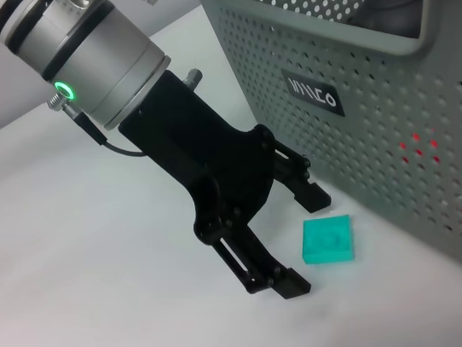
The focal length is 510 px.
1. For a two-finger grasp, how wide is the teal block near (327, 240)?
I'd put it at 32 mm.
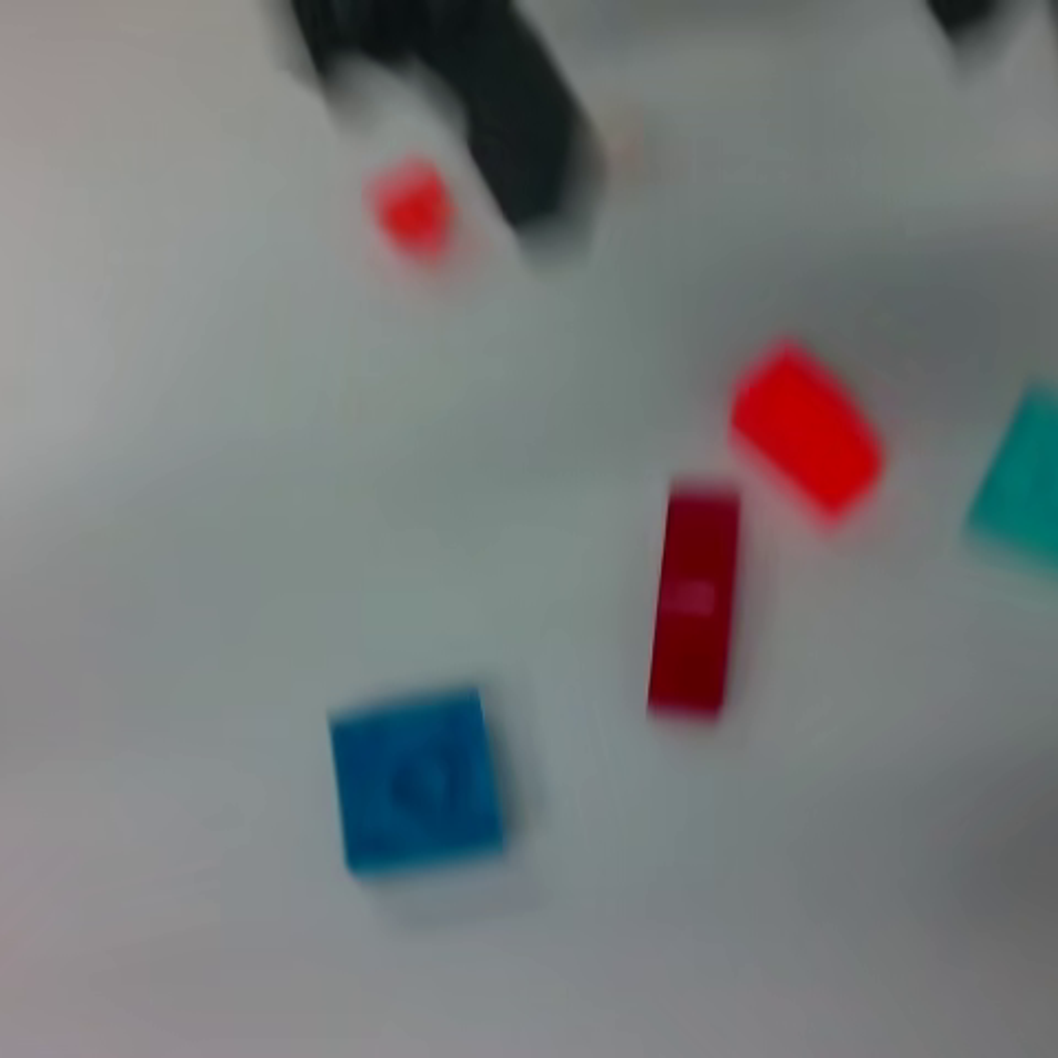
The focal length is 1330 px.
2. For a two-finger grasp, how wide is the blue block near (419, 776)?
I'd put it at 31 mm.
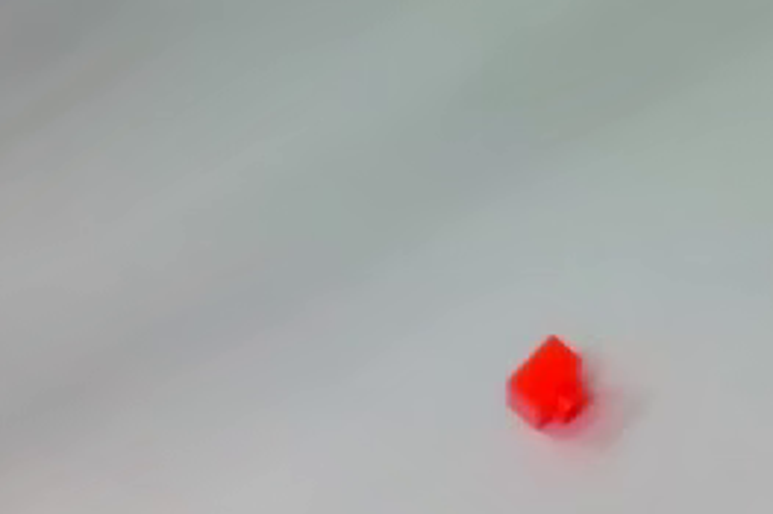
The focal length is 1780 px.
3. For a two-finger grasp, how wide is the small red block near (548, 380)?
I'd put it at 18 mm.
